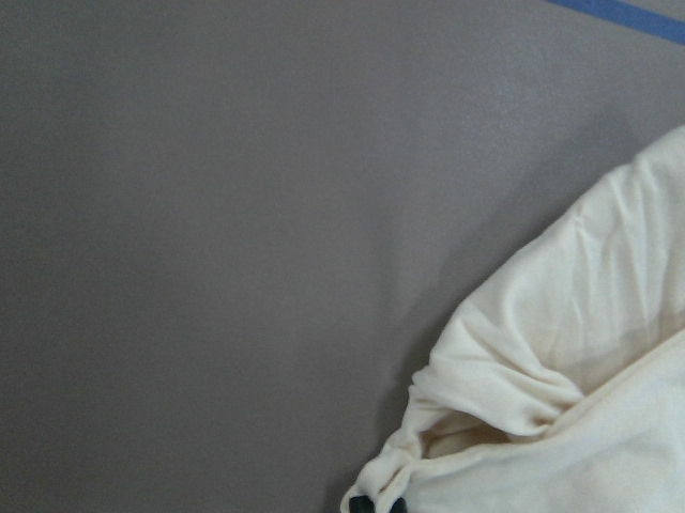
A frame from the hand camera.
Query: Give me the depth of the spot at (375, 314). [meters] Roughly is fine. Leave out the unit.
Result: 0.17
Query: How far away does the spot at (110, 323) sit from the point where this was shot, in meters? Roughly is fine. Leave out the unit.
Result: 0.15
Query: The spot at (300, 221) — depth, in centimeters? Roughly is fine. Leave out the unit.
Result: 17
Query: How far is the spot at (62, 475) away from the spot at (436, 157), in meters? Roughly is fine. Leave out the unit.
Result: 0.16
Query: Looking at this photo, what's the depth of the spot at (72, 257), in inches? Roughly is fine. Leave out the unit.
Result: 6
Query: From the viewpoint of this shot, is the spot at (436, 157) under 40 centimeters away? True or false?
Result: True
